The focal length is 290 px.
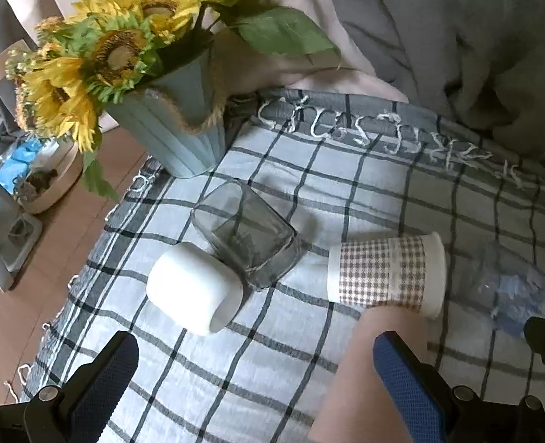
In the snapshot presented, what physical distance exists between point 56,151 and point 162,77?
37.1 cm

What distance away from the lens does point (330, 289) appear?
219 millimetres

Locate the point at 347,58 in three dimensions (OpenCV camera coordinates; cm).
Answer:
(10.5, -22.6, 34.1)

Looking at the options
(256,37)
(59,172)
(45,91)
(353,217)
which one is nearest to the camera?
(45,91)

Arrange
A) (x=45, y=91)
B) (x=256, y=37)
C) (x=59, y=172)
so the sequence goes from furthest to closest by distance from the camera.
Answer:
(x=59, y=172)
(x=256, y=37)
(x=45, y=91)

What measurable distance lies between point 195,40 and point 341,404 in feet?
1.100

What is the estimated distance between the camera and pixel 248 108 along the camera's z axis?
0.397 metres

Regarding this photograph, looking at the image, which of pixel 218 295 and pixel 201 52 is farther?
pixel 201 52

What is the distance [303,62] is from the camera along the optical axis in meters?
0.337

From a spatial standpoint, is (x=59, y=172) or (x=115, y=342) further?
(x=59, y=172)

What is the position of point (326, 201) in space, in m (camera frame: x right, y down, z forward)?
(0.058, -0.022, 0.307)

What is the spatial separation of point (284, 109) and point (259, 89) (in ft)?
0.159

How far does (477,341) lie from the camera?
0.663 ft

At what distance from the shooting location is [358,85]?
1.159 feet

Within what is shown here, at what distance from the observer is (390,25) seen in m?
0.273

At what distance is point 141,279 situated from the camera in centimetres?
29.1

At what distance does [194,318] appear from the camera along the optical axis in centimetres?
21.2

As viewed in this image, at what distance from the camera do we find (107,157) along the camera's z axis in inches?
18.14

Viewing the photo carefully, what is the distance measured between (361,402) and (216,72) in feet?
1.055

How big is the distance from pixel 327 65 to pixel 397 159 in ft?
0.490

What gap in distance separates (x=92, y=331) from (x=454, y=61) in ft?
1.647

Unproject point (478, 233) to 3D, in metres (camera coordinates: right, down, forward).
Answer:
(0.231, 0.006, 0.262)

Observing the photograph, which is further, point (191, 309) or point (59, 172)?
point (59, 172)
